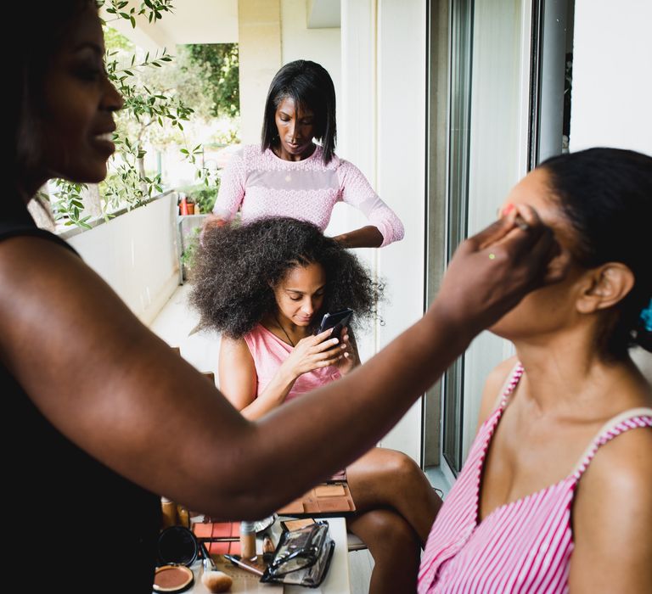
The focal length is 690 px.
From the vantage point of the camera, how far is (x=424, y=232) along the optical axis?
3.67 m

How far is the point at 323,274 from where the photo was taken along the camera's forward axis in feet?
8.70

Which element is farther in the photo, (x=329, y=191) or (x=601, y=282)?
(x=329, y=191)

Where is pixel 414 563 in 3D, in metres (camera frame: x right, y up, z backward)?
(0.31, -0.94, -2.41)

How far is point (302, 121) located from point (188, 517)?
1651 millimetres

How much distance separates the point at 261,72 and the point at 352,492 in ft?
22.5

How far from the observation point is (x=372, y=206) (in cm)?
303

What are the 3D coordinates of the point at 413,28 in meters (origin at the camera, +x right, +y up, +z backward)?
(0.45, 1.39, -3.54)

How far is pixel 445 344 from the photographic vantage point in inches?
26.2

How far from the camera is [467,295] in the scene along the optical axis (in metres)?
0.66

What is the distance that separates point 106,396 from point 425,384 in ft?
0.98

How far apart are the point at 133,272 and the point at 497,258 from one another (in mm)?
7021

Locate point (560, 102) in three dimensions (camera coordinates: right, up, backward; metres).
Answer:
(0.65, 0.54, -1.90)

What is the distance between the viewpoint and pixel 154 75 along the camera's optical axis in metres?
12.4

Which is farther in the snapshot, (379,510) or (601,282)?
(379,510)

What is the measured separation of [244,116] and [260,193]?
5.70m

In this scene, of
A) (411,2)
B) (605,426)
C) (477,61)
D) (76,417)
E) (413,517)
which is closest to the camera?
(76,417)

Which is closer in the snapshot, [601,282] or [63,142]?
[63,142]

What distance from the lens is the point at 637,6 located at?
1.14 meters

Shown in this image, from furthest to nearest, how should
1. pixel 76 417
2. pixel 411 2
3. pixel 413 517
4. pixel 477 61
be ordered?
pixel 411 2, pixel 477 61, pixel 413 517, pixel 76 417

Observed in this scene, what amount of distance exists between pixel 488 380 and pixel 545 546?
0.48 meters

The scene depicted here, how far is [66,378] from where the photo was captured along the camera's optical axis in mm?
609

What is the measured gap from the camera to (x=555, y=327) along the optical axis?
111 centimetres
